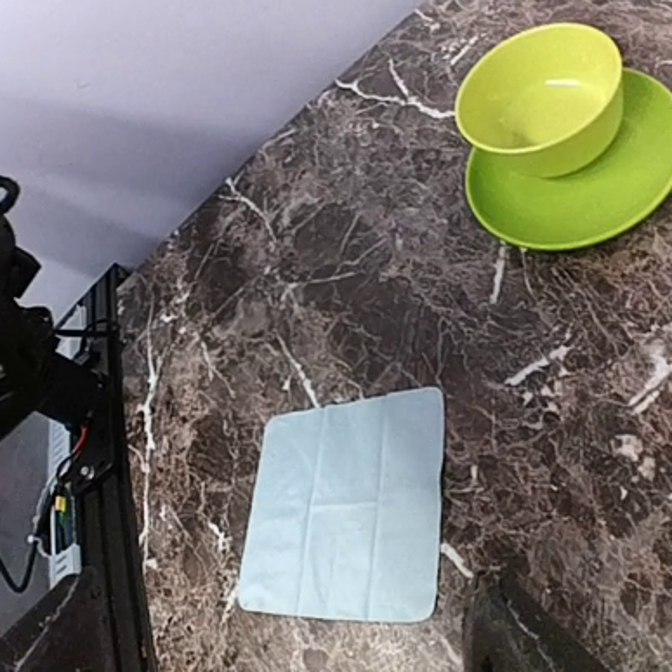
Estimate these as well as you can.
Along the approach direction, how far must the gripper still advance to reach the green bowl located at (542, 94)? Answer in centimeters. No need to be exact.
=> Around 33 cm to go.
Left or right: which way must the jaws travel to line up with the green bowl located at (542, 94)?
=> My answer: right.
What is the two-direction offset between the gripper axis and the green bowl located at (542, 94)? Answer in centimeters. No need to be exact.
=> The gripper should go 18 cm to the right and 6 cm up.
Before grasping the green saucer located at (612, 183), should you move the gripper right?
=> yes
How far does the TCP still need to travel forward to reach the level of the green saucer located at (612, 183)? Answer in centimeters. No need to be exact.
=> Estimated 25 cm.
